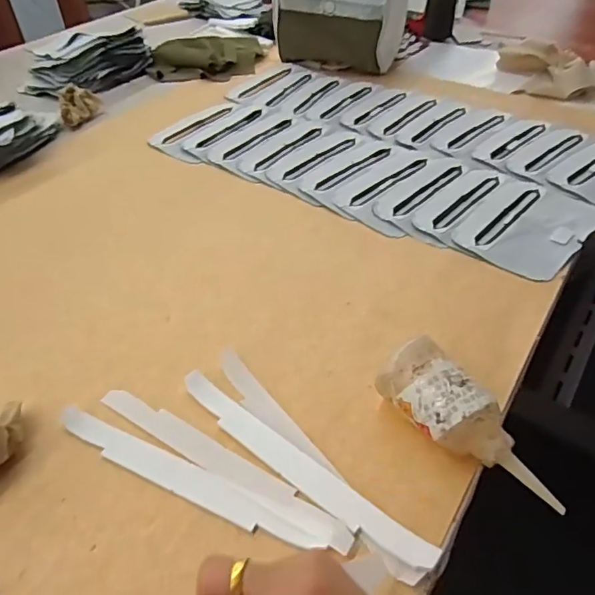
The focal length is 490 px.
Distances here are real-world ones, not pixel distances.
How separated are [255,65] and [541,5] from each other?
3.588 ft

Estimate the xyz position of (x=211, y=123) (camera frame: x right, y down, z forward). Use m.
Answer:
(-0.145, -0.294, 0.827)

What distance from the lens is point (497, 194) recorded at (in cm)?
67.0

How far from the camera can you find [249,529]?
1.214 ft

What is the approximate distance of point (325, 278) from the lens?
0.572m

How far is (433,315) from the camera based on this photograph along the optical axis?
51.7cm

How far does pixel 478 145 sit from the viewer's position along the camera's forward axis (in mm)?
762

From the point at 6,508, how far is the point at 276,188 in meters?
0.495

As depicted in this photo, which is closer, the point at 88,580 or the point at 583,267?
the point at 88,580

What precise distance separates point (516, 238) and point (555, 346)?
863 millimetres

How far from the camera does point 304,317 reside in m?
0.528

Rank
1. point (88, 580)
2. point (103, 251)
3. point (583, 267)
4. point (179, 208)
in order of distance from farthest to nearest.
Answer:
point (583, 267) > point (179, 208) > point (103, 251) > point (88, 580)

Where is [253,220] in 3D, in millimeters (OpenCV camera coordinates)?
(-59, -102, 650)

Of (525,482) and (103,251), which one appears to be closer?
(525,482)

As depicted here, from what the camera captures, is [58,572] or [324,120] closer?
[58,572]

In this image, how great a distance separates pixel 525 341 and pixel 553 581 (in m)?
0.900

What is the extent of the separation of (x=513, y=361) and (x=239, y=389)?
26.5 cm

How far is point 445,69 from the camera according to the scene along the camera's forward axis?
99.8 centimetres

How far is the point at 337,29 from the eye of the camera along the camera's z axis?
3.030 ft

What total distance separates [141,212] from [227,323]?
0.232 meters

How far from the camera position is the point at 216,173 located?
28.57 inches

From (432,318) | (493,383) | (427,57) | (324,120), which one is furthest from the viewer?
(427,57)

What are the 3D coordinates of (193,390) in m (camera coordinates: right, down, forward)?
(-0.098, 0.087, 0.458)
